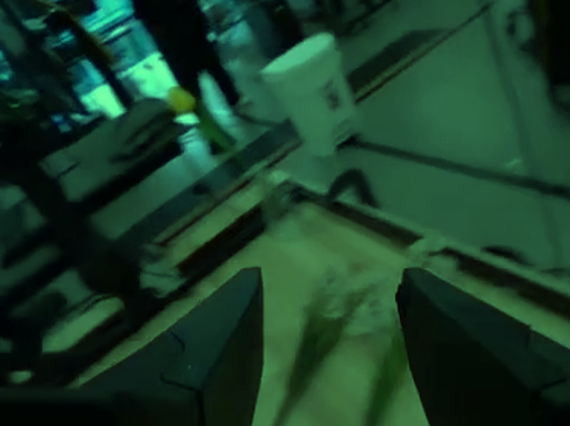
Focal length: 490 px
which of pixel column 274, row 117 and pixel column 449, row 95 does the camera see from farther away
pixel column 274, row 117
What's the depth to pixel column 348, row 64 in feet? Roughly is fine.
13 feet
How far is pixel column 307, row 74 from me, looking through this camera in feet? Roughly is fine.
9 feet
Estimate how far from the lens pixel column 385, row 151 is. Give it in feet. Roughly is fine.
9 feet
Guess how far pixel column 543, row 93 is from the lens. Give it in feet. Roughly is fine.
8 feet
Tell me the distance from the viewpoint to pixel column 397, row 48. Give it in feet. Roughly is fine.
13 feet
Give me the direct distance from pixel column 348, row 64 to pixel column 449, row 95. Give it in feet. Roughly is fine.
4 feet
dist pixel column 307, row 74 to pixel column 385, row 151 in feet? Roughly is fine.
2 feet
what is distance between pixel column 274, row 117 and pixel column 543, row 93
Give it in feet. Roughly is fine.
6 feet
